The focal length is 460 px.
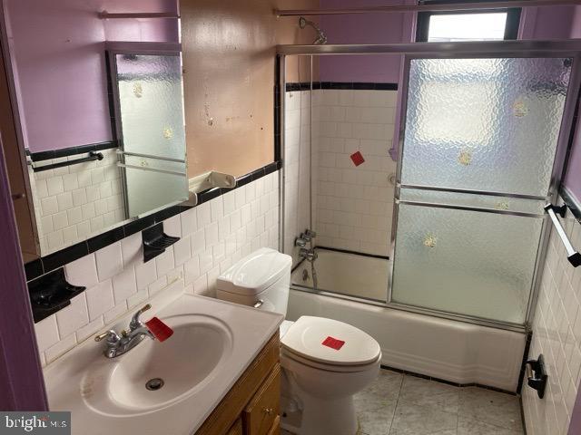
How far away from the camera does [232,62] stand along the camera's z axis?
211cm

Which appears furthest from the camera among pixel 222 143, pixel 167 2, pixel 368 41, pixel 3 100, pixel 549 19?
pixel 368 41

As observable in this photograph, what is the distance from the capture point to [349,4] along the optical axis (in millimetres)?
3012

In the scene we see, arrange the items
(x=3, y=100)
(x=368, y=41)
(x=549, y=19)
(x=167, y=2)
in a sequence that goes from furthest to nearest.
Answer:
(x=368, y=41) → (x=549, y=19) → (x=167, y=2) → (x=3, y=100)

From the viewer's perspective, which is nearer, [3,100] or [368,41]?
[3,100]

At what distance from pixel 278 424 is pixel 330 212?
194cm

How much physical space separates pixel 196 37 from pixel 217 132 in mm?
410

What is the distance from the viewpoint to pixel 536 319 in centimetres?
231

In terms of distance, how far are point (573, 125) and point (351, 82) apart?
1483 millimetres

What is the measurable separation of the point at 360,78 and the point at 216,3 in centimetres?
143

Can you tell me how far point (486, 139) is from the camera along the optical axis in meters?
2.21

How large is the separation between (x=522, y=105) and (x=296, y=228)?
5.22ft

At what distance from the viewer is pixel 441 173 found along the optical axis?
234 centimetres

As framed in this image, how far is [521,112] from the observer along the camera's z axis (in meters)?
2.13

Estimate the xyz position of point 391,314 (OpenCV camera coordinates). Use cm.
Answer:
(57, 55, 258)

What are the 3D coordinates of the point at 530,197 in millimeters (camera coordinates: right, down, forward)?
(1172, -100, 2225)

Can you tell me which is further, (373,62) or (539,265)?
(373,62)

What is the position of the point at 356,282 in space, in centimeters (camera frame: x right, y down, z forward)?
(50, 49, 348)

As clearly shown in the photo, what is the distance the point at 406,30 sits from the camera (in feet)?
9.61

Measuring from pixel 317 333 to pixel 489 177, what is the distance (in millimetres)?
1148

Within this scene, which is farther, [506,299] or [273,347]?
[506,299]

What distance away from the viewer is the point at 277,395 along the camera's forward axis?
1.74 metres

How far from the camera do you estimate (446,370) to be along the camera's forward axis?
2531 mm
